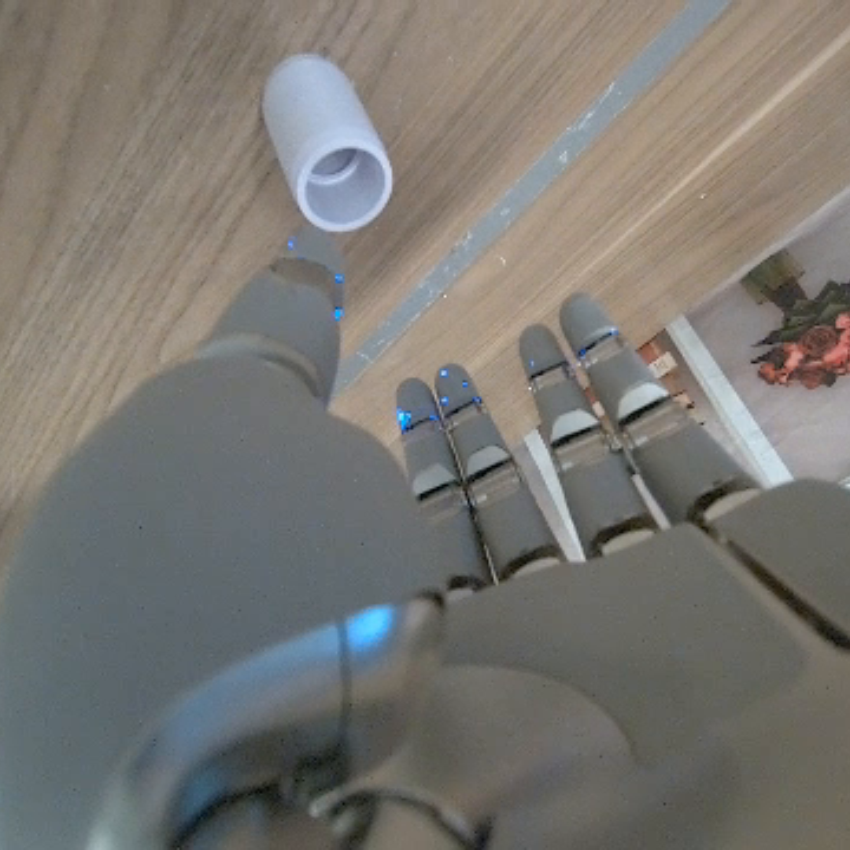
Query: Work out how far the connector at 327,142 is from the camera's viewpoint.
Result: 0.159 meters
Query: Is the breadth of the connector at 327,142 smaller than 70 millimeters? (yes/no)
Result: yes
